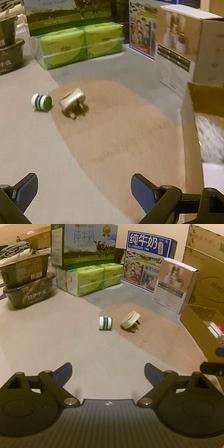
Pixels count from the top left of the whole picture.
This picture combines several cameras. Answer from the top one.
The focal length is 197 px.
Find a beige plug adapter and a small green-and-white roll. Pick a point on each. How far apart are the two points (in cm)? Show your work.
Beige plug adapter: at (72, 103), depth: about 35.4 cm
Small green-and-white roll: at (41, 102), depth: about 37.3 cm
Gap in the image plane: about 6.3 cm
Depth gap = 37.3 - 35.4 = 1.9 cm
Total distance = sqrt(gap in the image plane^2 + depth gap^2) = sqrt(6.3^2 + 1.9^2) = 6.6 cm
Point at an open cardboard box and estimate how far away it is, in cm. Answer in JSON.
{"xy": [193, 116], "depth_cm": 24.0}
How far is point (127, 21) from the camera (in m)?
0.599
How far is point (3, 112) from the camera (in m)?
0.403
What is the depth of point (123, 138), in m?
0.313
